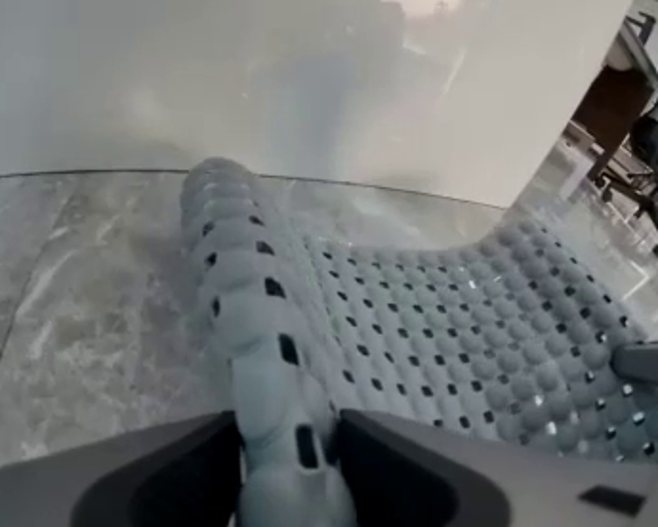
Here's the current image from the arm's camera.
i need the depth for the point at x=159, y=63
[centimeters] 25.4
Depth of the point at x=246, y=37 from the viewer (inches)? 10.4
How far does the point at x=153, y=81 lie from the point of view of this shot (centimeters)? 26.4
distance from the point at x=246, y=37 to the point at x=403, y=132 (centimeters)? 23.4
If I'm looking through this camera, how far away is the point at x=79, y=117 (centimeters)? 25.7
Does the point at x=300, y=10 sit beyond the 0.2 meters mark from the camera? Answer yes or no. yes
